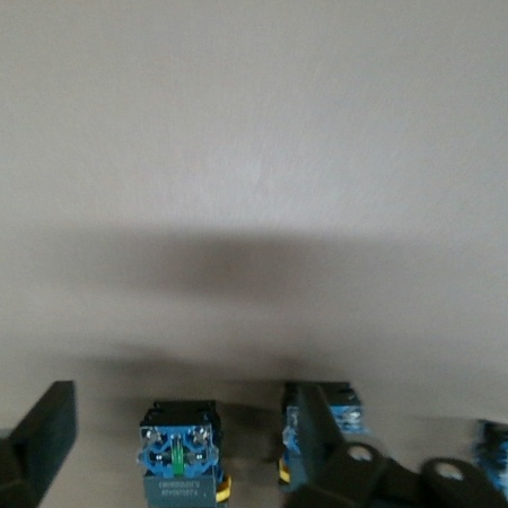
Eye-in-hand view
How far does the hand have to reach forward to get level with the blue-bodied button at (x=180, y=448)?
About 28 mm
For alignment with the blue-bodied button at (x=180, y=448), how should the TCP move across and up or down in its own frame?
Left 6 mm / down 37 mm
